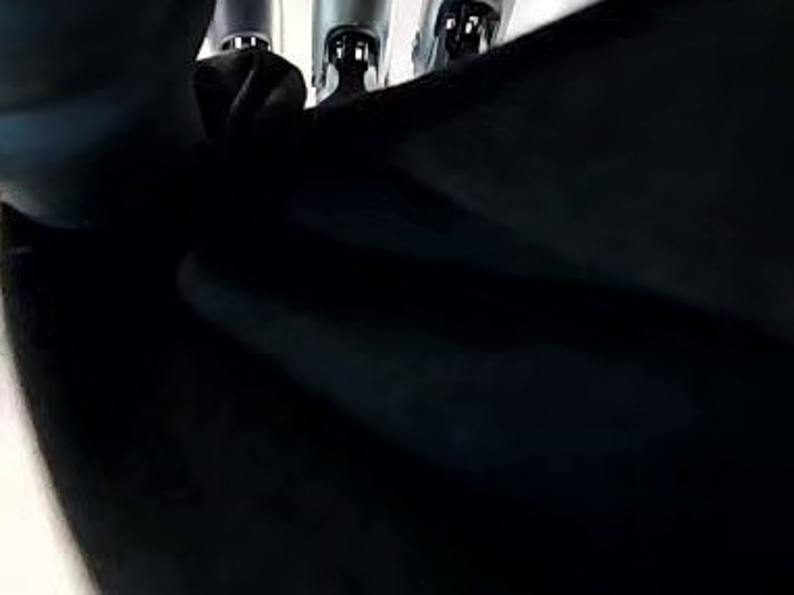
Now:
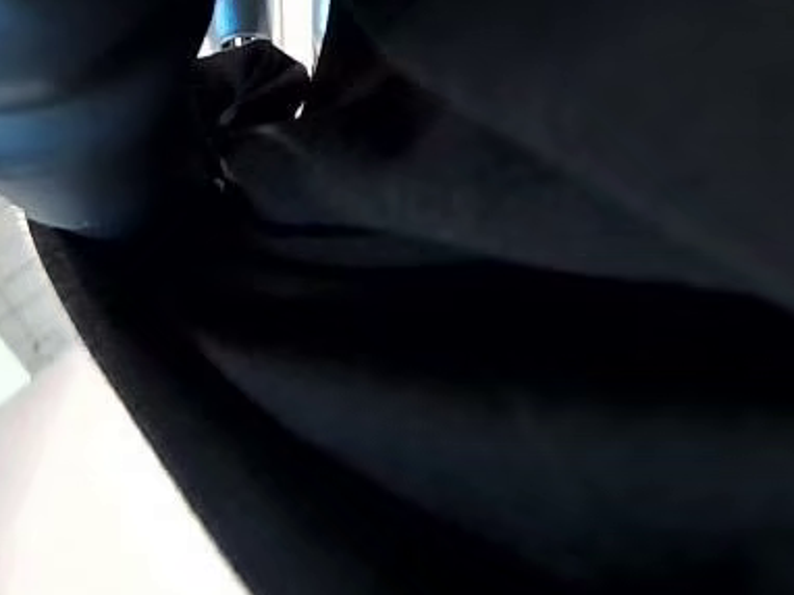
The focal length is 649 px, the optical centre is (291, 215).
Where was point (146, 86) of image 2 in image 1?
on the gripper
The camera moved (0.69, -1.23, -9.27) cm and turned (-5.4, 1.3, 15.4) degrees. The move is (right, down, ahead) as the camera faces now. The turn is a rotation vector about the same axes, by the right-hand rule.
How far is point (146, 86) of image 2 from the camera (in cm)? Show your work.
In image 1: it moves with the camera, so can't triangulate
Estimated depth ≈ 7.3 cm
